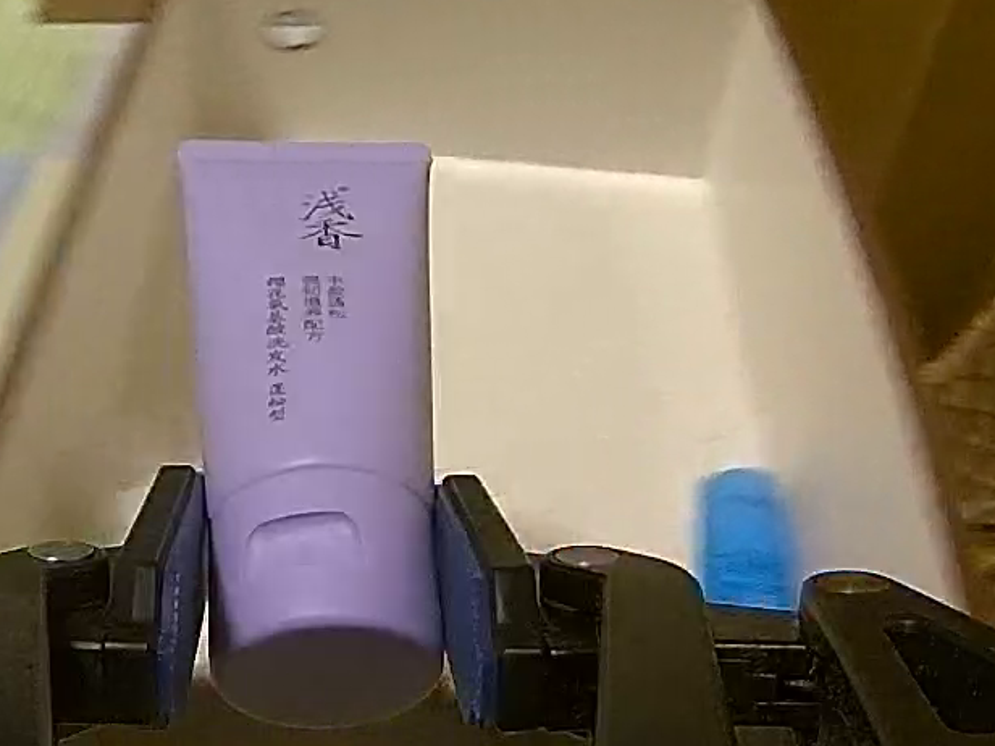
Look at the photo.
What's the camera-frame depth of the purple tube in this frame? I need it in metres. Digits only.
0.152

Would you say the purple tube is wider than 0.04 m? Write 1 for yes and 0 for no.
0

